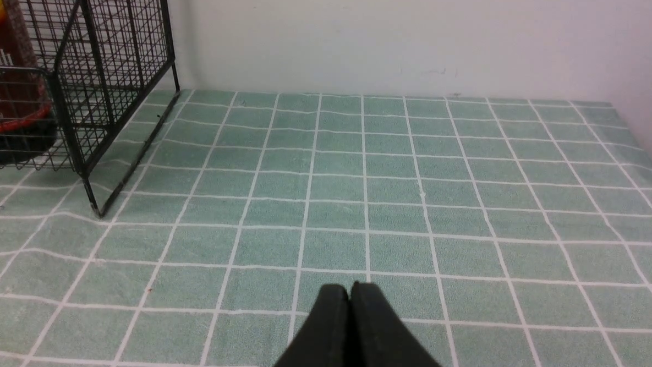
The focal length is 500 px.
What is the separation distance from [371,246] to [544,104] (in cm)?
33.8

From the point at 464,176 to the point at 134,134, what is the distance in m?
0.316

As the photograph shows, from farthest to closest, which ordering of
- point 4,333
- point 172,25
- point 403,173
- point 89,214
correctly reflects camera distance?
point 172,25, point 403,173, point 89,214, point 4,333

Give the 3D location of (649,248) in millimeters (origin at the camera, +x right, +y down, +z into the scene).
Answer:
(250, 51, 387)

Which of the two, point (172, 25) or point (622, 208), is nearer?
point (622, 208)

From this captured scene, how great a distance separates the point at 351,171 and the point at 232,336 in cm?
20.0

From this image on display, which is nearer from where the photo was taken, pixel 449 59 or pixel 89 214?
pixel 89 214

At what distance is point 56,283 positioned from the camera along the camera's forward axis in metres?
0.327

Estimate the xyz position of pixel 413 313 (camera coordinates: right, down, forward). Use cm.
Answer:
(5.7, 8.4, 32.3)

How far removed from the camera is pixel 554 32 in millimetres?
545

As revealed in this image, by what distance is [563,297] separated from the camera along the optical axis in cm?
34.1

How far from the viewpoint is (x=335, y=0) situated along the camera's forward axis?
0.526m

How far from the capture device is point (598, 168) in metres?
0.478

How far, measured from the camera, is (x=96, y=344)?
29.2 centimetres

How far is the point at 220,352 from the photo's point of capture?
0.960 feet

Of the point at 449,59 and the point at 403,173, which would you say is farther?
the point at 449,59

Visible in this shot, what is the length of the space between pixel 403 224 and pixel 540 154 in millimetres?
188

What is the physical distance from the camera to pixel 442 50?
55.9cm

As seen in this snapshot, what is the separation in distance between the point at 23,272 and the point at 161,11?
0.301m

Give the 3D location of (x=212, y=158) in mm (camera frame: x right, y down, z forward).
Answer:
(-106, -23, 462)

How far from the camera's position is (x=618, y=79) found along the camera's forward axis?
57.8cm

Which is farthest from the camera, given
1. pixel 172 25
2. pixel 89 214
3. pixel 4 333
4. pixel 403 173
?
pixel 172 25

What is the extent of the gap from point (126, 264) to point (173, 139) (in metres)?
0.175
